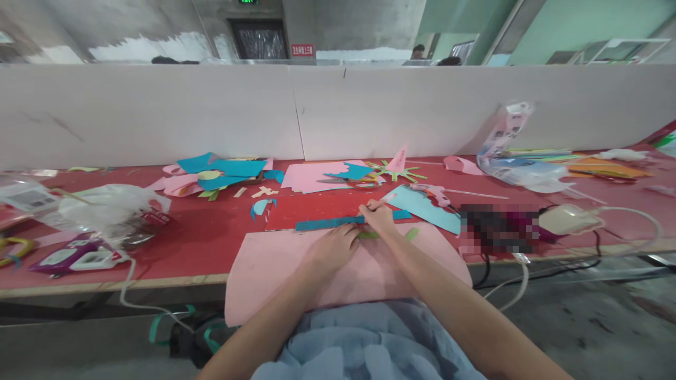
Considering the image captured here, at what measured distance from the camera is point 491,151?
2.204ft

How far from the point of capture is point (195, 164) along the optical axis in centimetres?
64.0

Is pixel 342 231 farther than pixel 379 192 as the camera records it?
No

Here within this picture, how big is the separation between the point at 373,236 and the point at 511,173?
24.41 inches

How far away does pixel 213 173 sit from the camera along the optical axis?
1.968 feet

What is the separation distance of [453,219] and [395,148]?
448mm

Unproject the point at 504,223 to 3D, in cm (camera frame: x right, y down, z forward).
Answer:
(40.4, 10.5, 38.6)

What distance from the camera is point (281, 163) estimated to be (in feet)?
2.311

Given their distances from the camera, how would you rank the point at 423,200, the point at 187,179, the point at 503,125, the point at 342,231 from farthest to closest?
the point at 503,125
the point at 187,179
the point at 423,200
the point at 342,231

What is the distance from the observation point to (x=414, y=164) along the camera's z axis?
71.0cm

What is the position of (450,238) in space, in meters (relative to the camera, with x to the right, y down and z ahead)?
(0.274, 0.149, 0.379)

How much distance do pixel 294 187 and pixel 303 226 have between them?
209 mm

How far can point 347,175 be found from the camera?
2.014 ft

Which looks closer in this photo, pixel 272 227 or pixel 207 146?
pixel 272 227

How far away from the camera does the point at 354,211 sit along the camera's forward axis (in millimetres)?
449

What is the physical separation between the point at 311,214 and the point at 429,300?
0.308 meters

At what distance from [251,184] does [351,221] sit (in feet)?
1.277

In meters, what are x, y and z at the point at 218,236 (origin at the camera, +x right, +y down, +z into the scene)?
(-0.265, 0.147, 0.394)

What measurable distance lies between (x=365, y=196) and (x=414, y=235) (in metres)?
0.191

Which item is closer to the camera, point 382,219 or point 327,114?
point 382,219

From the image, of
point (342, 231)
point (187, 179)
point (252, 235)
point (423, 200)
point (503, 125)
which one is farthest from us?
point (503, 125)

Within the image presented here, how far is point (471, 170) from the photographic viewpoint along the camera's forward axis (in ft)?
2.127

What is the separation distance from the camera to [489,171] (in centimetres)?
65.1
